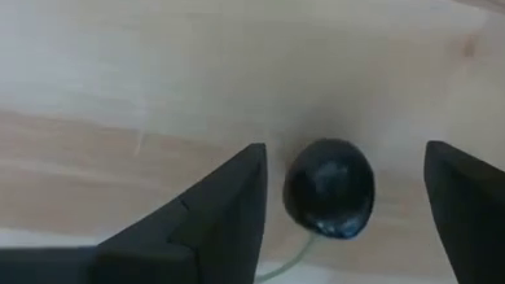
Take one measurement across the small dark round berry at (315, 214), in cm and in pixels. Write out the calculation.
Actual span ≈ 2.0 cm
Edges: (286, 206), (363, 229)
Span in pixels = √((363 − 286)² + (229 − 206)²) = 80 px
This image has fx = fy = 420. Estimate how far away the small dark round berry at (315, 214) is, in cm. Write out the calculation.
Distance from the camera = focal length × actual span ÷ span in pixels = 420 × 2.0 ÷ 80 = 10.5 cm
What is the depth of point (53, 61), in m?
0.105
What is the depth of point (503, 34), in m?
0.118
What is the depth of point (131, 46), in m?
0.106
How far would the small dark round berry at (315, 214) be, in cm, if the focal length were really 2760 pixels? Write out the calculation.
Distance from the camera = focal length × actual span ÷ span in pixels = 2760 × 2.0 ÷ 80 = 69.0 cm
